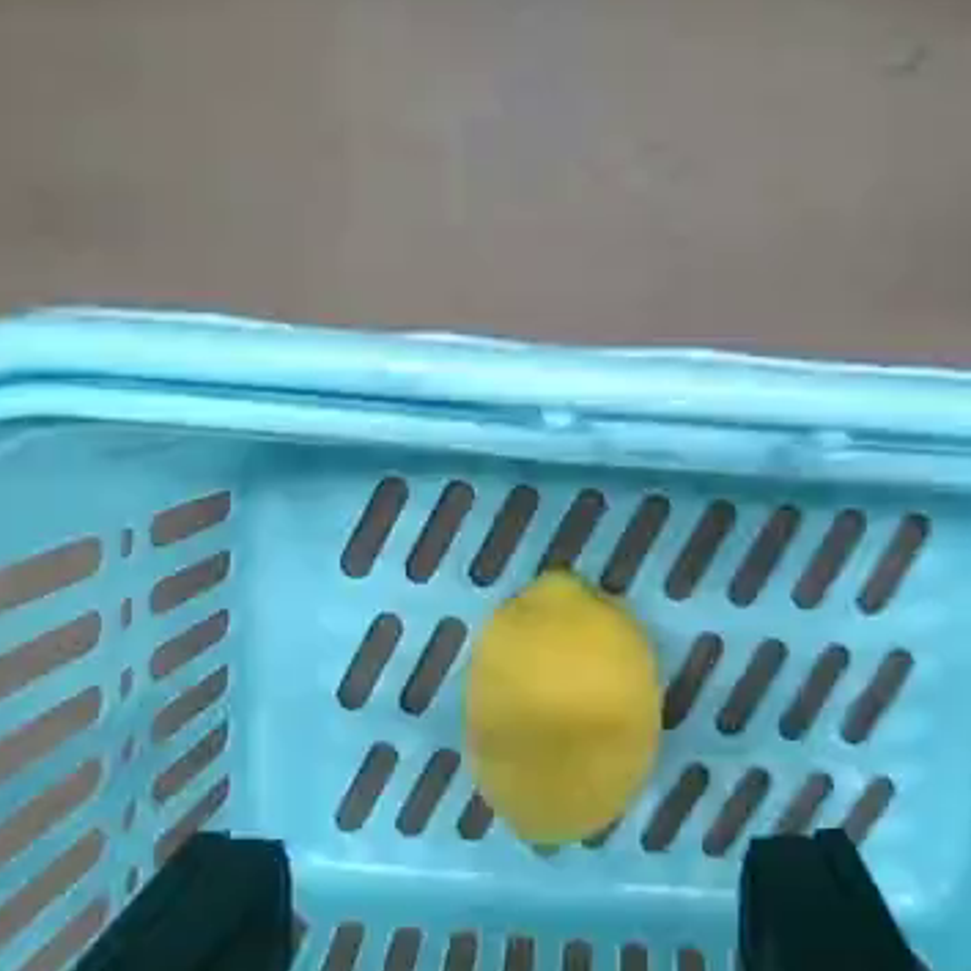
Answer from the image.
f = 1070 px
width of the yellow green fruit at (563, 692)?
5.9 centimetres
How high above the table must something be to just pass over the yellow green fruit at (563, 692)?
5.9 centimetres
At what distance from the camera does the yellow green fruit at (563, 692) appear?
30.6 centimetres
